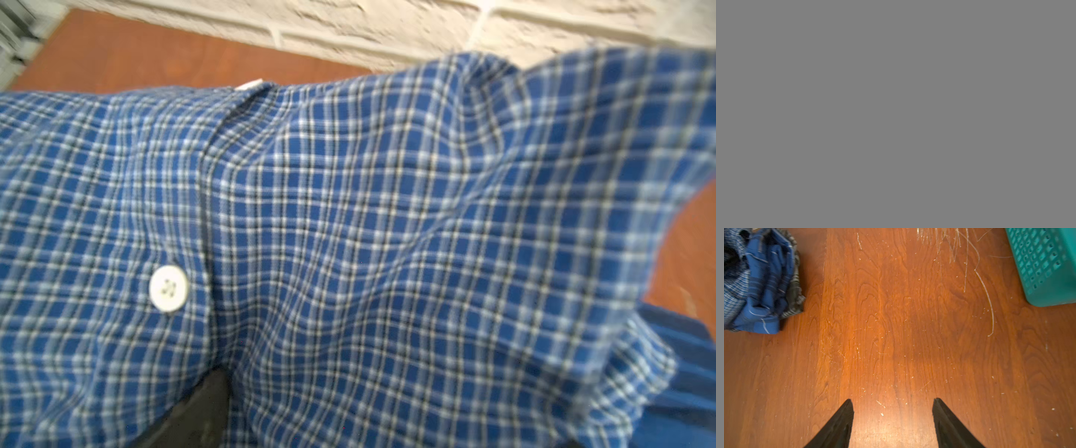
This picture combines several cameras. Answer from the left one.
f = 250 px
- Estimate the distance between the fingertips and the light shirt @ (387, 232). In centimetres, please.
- 5.5 centimetres
